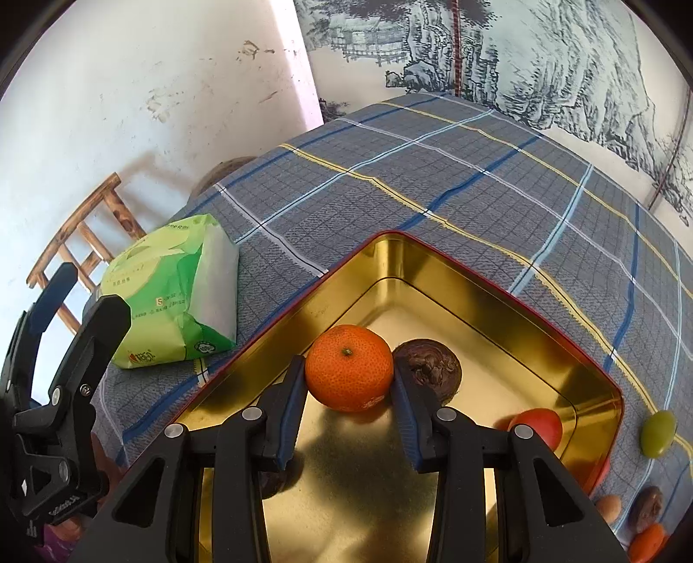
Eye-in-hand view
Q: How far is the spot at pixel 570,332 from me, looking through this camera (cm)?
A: From where the picture was taken, the spot at pixel 570,332 is about 14.2 cm away.
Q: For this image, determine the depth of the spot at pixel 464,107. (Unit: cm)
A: In this image, the depth of the spot at pixel 464,107 is roughly 36.8 cm.
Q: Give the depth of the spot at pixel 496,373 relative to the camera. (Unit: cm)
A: The camera sees the spot at pixel 496,373 at a depth of 14.0 cm.
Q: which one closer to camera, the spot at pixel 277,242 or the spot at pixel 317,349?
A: Checking the spot at pixel 277,242 against the spot at pixel 317,349, the one with less depth is the spot at pixel 317,349.
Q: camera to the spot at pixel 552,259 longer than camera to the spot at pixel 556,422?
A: Yes
